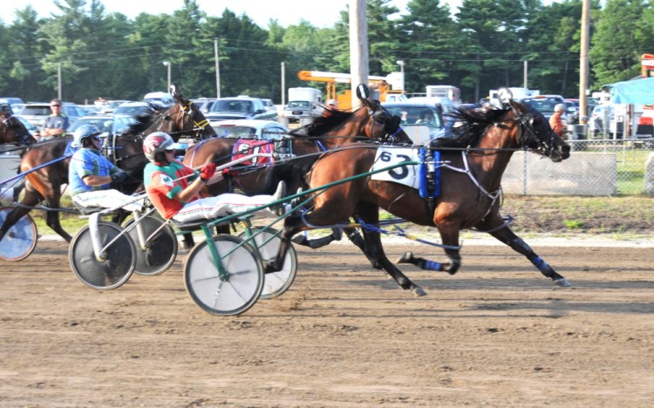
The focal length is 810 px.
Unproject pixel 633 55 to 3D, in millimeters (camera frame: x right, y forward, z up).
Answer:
(17129, 45500, 8309)

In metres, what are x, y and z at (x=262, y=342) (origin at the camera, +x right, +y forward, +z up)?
(-0.46, 5.79, -0.98)

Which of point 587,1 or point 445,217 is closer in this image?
point 445,217

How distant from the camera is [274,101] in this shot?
2320 inches

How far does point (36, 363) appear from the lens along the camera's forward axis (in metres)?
5.33

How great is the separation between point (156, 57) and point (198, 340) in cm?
5816

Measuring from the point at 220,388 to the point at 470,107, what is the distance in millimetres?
3732

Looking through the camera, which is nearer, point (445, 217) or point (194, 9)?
point (445, 217)

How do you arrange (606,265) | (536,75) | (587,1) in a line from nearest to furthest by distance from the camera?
(606,265) → (587,1) → (536,75)

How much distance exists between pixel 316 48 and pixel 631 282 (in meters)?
65.7

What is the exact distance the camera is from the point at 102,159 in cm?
776

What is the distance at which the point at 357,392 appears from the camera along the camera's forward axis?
4676 millimetres

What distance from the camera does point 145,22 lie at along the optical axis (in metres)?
74.3

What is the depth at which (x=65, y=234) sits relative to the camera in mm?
9664

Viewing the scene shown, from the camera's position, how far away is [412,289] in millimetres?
7051

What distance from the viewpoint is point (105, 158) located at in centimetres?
823

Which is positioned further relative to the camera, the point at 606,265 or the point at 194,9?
the point at 194,9

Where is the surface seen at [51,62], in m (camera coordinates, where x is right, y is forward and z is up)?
(-20.32, 59.94, 10.43)

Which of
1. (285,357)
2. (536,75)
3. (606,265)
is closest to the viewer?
(285,357)

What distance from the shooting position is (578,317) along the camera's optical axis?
639 centimetres

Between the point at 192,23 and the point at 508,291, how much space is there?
54.9m

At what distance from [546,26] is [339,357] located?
50375mm

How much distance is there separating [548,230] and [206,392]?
719 cm
